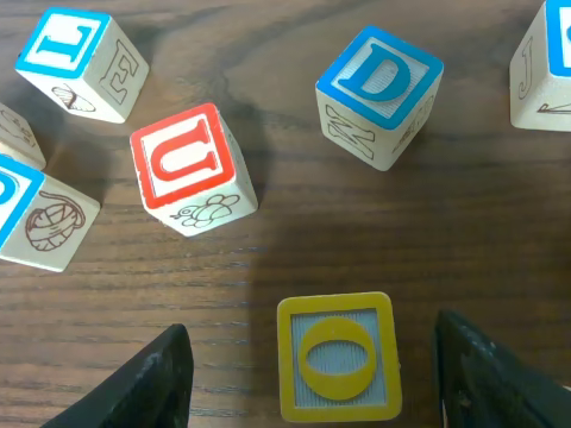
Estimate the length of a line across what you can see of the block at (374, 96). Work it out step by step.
Real size ≈ 3.9 cm
Endpoints: (343, 146), (408, 44)
Apparent size = √((408 − 343)² + (146 − 44)²) = 121 px
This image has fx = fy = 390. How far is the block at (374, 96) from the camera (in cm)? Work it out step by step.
Distance from the camera = focal length × real size ÷ apparent size = 390 × 3.9 ÷ 121 = 12.6 cm
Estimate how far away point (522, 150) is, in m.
0.137
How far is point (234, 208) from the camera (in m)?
0.133
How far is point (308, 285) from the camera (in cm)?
13.2
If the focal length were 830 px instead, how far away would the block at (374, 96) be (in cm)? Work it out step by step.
Distance from the camera = focal length × real size ÷ apparent size = 830 × 3.9 ÷ 121 = 26.8 cm
